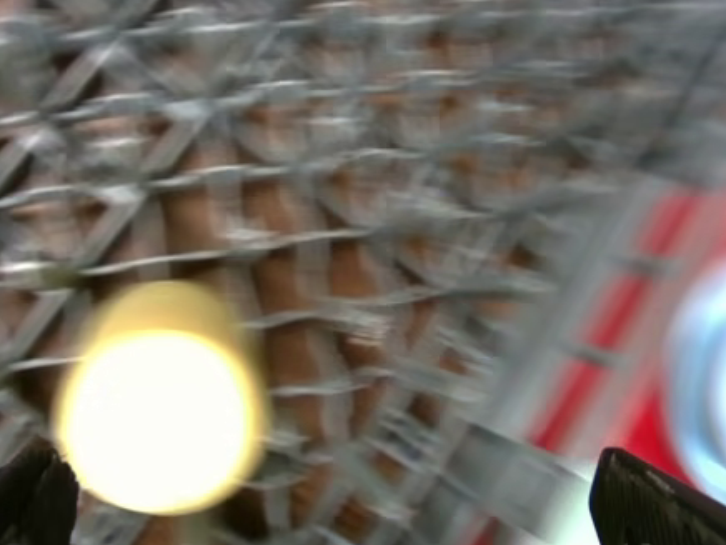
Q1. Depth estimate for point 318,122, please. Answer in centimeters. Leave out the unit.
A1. 28.2

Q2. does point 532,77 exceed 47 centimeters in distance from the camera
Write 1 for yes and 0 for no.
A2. 0

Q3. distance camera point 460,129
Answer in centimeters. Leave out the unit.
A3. 30.8

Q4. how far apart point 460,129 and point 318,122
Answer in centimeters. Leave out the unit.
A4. 8.2

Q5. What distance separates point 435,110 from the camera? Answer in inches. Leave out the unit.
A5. 11.9

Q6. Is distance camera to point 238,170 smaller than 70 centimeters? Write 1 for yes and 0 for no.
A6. 1

